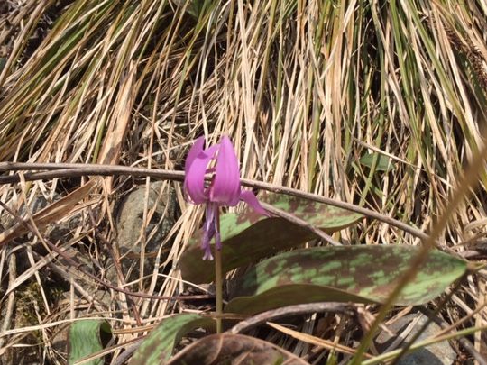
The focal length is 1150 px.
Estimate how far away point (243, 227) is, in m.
0.54
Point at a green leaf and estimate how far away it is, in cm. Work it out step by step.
Pixel: (343, 278)
Edges: (231, 288), (467, 267)
Apparent size = sqrt((467 - 231)**2 + (288 - 267)**2) = 237 px
Actual size ~ 10.6 cm
Depth = focal length * actual size / apparent size = 1150 * 10.6 / 237 = 51.4 cm
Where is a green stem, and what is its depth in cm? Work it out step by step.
Pixel: (218, 281)
Edges: (217, 208), (219, 333)
Apparent size = sqrt((219 - 217)**2 + (333 - 208)**2) = 125 px
Actual size ~ 5.5 cm
Depth = focal length * actual size / apparent size = 1150 * 5.5 / 125 = 50.6 cm
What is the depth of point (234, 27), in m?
0.72
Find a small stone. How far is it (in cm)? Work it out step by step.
Pixel: (135, 224)
Edges: (115, 280), (162, 181)
Apparent size = sqrt((162 - 115)**2 + (280 - 181)**2) = 110 px
Actual size ~ 6.1 cm
Depth = focal length * actual size / apparent size = 1150 * 6.1 / 110 = 63.8 cm
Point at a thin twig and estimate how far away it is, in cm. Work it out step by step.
Pixel: (291, 313)
Edges: (229, 330), (351, 304)
Apparent size = sqrt((351 - 229)**2 + (330 - 304)**2) = 125 px
Actual size ~ 5.5 cm
Depth = focal length * actual size / apparent size = 1150 * 5.5 / 125 = 50.6 cm
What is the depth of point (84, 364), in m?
0.53
